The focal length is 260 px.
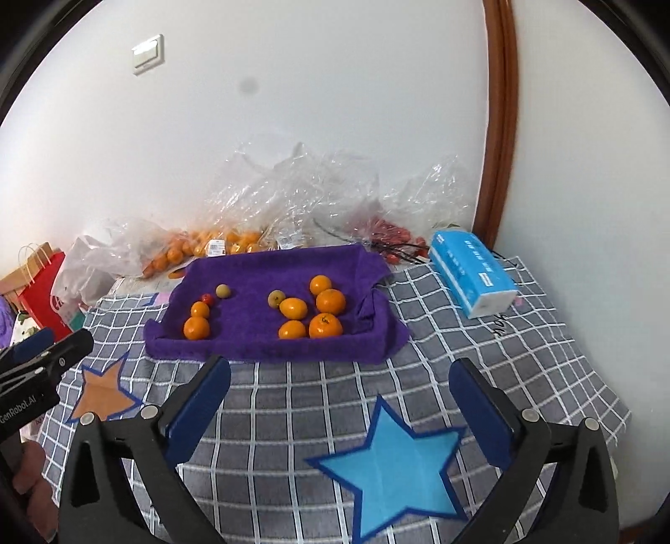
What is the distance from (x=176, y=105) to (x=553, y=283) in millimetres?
882

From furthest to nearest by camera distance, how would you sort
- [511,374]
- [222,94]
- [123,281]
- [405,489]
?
[123,281]
[222,94]
[511,374]
[405,489]

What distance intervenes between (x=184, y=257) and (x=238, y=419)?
0.43m

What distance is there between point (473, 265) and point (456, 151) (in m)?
0.33

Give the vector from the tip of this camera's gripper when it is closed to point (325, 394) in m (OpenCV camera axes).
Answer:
(-0.019, 0.091, 0.150)

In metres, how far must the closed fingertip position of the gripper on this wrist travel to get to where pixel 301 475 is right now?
0.17

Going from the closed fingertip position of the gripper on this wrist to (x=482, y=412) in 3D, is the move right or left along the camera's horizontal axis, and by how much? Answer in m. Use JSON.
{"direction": "right", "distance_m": 0.050}

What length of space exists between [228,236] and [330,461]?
453mm

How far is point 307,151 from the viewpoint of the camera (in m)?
0.49

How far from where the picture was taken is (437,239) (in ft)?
1.36

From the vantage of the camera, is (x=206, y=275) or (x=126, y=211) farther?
(x=126, y=211)

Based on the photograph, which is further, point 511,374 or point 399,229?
point 399,229

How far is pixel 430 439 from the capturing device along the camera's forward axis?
0.737 ft

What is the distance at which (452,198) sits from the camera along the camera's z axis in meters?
0.47

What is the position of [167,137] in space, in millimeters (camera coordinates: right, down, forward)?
(-388, -332, 410)

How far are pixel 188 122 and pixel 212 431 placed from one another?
1.884 ft

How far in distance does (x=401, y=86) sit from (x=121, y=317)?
737 millimetres

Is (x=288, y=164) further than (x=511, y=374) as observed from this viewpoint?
Yes

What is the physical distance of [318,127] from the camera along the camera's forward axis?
18.08 inches

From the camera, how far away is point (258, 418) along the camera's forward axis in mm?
254

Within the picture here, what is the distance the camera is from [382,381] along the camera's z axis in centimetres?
28.2

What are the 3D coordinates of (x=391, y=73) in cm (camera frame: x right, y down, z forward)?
(10.6, -43.5, 39.1)

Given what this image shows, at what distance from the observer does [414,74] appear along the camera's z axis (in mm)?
391

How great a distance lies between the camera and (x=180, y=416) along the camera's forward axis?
0.06 meters

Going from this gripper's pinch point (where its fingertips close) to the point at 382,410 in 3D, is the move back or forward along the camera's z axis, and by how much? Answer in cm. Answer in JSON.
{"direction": "forward", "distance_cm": 12.9}

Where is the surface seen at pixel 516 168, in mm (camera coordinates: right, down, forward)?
(411, -271, 450)

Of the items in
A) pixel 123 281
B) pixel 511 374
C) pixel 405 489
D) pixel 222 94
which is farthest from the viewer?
pixel 123 281
